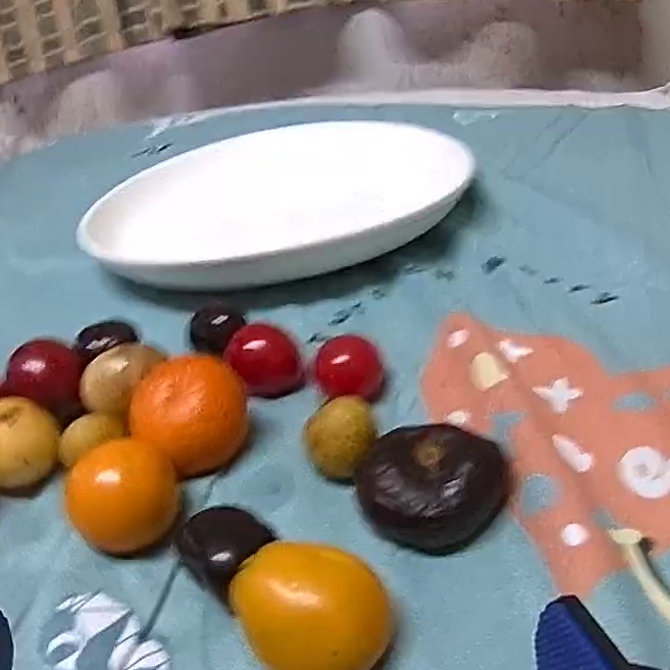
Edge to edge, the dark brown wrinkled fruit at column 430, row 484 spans 4 centimeters.
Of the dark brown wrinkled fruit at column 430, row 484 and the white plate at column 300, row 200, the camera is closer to the dark brown wrinkled fruit.
